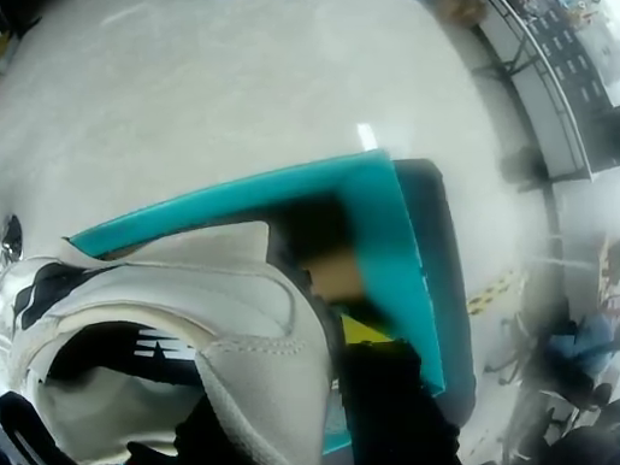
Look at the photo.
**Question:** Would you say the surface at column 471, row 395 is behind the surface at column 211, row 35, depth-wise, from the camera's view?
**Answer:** no

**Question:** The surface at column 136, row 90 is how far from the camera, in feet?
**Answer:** 3.2

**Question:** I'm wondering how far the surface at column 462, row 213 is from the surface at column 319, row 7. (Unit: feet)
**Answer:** 5.7

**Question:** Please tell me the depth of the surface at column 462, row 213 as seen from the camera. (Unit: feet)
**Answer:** 4.5

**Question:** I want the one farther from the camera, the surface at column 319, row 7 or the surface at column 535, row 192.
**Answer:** surface at column 535, row 192

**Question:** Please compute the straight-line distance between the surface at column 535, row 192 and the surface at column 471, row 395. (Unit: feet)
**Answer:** 7.3

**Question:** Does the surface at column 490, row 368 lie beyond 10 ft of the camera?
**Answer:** no

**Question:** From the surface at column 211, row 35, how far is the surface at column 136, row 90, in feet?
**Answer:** 1.8

